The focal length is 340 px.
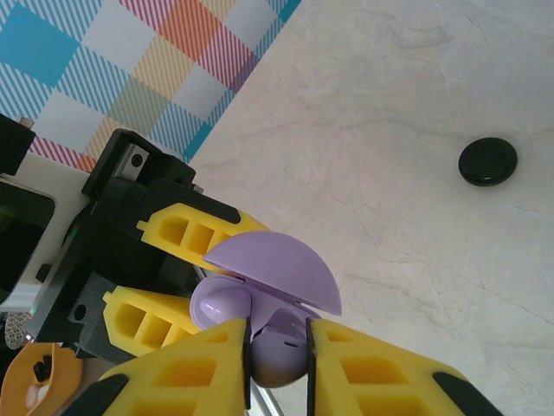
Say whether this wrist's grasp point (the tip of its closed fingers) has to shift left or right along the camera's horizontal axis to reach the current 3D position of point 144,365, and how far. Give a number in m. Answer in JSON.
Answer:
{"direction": "left", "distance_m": 0.027}

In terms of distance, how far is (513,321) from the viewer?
11.33 inches

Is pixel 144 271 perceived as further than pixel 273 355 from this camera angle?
Yes

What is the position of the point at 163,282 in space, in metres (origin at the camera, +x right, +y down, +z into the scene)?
(-0.054, 0.036, 0.168)

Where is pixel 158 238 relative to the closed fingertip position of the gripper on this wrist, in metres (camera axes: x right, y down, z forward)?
(-0.044, -0.024, 0.035)

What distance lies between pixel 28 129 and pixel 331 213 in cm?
36.6

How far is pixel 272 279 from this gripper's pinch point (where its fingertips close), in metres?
0.017

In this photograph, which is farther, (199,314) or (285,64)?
(285,64)

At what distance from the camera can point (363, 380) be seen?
70 mm

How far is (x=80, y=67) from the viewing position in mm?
556

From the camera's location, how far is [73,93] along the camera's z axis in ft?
1.873

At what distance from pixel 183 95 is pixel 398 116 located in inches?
17.01

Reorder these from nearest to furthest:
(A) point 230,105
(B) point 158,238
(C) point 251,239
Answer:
1. (C) point 251,239
2. (B) point 158,238
3. (A) point 230,105

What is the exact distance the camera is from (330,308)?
104mm

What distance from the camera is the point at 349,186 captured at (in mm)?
434

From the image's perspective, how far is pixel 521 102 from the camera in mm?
337

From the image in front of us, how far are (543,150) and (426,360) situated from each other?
342 mm

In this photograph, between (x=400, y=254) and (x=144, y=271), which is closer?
(x=144, y=271)

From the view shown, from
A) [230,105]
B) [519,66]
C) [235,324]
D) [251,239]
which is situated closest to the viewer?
[235,324]

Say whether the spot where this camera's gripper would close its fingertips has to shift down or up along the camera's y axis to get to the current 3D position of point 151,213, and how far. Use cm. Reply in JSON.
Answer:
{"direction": "up", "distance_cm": 3.3}

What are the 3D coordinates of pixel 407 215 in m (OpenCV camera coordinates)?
(0.148, 0.007, 0.375)

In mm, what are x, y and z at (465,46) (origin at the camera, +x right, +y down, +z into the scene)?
(225, -190, 394)

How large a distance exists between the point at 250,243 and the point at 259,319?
26 millimetres

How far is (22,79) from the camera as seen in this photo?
526mm

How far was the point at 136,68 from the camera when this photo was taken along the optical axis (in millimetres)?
602

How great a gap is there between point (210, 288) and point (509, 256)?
0.302 m

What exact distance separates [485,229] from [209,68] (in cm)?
56.3
